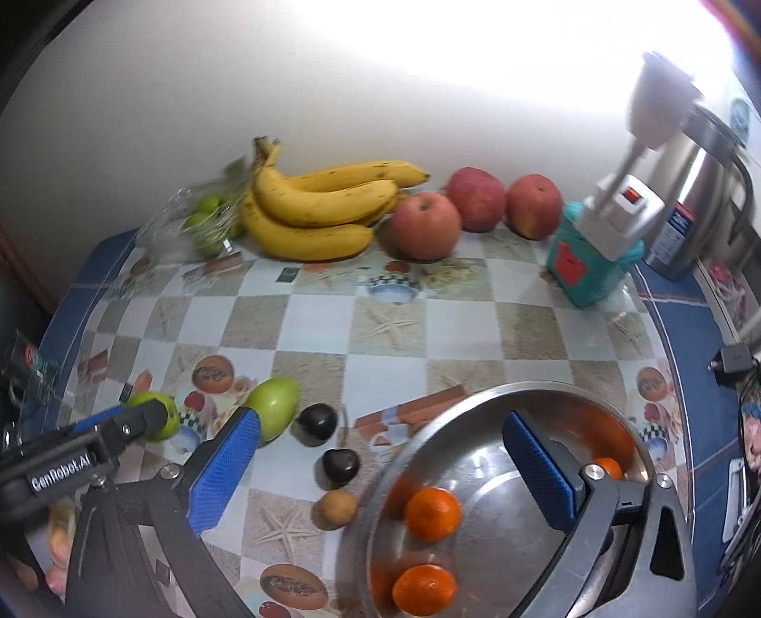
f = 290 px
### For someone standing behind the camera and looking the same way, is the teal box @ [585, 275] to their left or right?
right

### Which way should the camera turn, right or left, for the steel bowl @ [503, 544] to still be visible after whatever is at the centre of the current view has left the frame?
right

